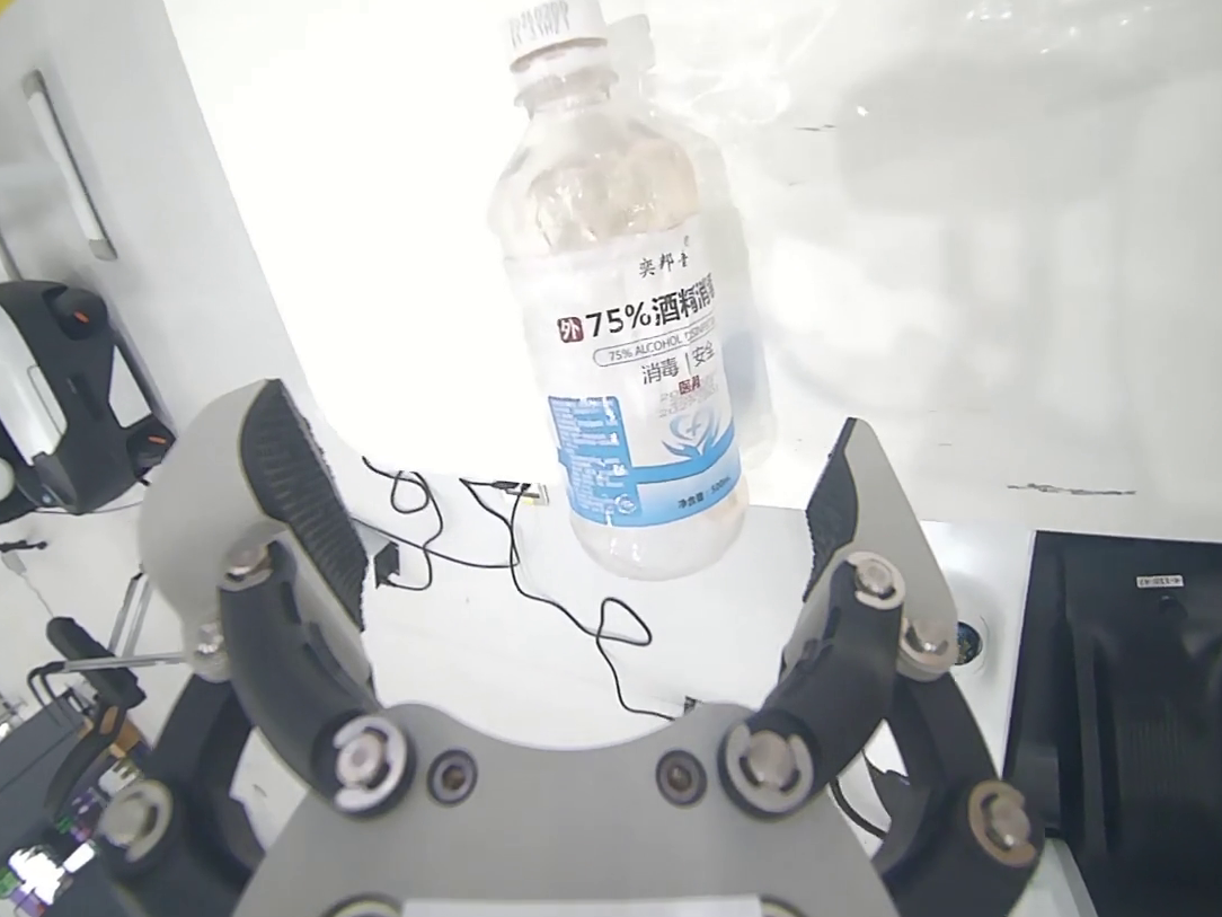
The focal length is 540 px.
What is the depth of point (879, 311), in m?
0.177
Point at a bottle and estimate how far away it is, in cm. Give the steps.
Pixel: (596, 200)
Endpoints: (539, 4), (693, 571)
Apparent span = sqrt((693 - 539)**2 + (571 - 4)**2) = 588 px
Real span ~ 17.7 cm
Depth = focal length * real span / apparent span = 540 * 17.7 / 588 = 16.3 cm
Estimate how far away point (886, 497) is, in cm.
10.4
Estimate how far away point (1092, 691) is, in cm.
51.4
